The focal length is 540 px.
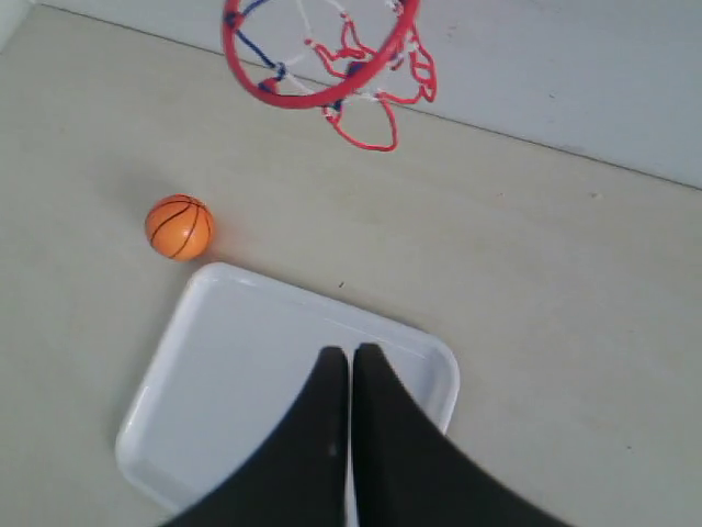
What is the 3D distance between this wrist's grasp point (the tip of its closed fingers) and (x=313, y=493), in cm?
5.6

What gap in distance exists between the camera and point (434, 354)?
377 mm

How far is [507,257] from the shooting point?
38.7 cm

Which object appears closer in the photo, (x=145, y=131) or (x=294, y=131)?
(x=294, y=131)

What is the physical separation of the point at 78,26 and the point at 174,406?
0.551 meters

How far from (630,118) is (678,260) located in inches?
3.92

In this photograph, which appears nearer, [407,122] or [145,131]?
[407,122]

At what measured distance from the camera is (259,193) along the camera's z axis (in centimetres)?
50.0

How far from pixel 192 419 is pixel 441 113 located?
32.0 cm

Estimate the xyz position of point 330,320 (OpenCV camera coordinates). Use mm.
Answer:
(-15, 62, 423)

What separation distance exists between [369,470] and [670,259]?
33.5cm

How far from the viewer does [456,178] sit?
1.391 ft

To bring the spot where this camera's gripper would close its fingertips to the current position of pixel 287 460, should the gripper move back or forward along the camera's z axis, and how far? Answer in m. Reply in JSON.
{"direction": "back", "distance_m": 0.047}

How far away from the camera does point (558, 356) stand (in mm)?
352

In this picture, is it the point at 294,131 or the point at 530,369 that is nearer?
the point at 530,369

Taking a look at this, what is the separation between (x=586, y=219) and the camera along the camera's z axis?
0.374 m

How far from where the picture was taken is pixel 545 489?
0.331 metres

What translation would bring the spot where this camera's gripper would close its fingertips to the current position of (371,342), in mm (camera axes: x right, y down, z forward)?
(17, 43, 284)

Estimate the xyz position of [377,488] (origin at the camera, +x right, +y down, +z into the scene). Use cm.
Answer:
(0.4, 3.1, 6.8)

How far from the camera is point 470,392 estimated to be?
14.44 inches

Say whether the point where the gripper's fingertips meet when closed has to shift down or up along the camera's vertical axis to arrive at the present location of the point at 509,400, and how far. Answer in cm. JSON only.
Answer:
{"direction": "down", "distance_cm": 7.2}

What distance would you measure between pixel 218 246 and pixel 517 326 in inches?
10.72

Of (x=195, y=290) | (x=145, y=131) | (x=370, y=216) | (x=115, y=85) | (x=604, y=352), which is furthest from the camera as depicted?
(x=115, y=85)

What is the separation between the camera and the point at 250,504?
0.062 m

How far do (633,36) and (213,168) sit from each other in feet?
1.273

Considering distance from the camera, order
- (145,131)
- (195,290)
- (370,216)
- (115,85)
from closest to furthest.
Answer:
(370,216), (195,290), (145,131), (115,85)

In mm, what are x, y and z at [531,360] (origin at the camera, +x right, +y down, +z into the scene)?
(120, 78, 358)
